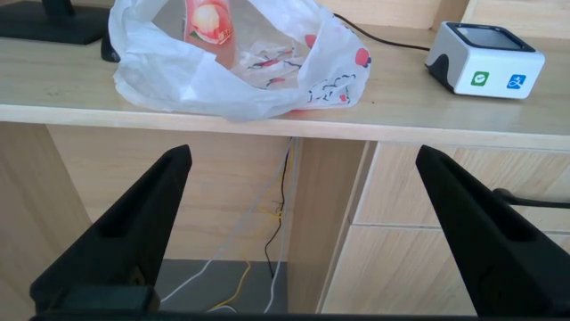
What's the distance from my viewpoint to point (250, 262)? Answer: 116.2 centimetres
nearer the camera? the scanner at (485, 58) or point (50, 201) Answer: the scanner at (485, 58)
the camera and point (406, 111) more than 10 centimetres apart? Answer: yep
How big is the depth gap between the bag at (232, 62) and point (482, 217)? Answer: 31.0 centimetres
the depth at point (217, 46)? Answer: 36.5 centimetres
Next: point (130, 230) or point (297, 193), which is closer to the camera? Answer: point (130, 230)
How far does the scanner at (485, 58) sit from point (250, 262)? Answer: 103.5 centimetres
